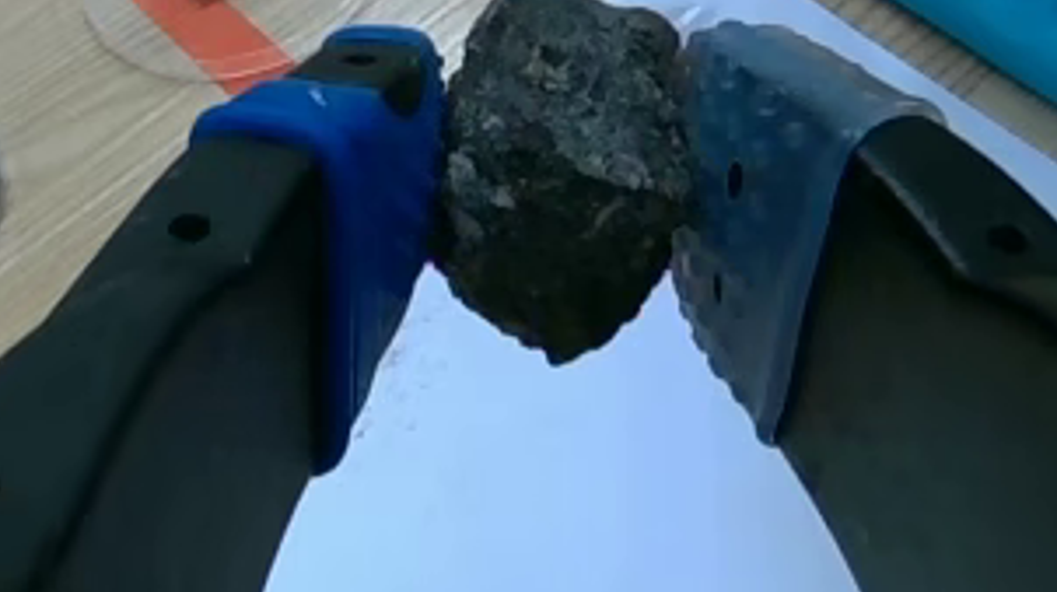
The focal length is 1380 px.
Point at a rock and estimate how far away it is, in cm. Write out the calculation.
Location: (565, 197)
Edge pixels: (485, 316), (637, 12)
Apparent size = sqrt((637 - 485)^2 + (316 - 12)^2) = 340 px
True size: about 3.7 cm
Depth = focal length * true size / apparent size = 1380 * 3.7 / 340 = 15.0 cm
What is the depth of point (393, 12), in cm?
40.0
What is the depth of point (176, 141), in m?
0.379
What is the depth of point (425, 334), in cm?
33.3
